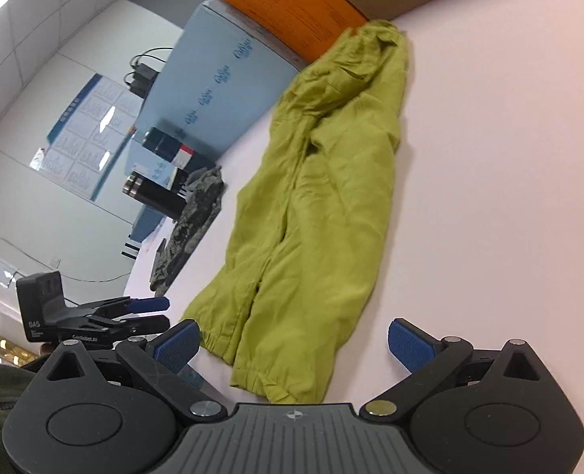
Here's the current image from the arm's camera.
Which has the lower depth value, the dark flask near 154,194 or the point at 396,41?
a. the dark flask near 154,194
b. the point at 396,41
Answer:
b
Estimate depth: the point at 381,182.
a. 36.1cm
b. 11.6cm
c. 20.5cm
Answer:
c
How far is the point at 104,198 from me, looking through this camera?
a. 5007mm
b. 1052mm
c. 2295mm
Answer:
c
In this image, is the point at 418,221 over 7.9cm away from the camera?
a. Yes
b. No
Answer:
a
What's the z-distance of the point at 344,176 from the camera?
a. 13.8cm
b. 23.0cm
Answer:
b
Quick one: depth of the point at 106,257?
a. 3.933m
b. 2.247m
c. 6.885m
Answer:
b
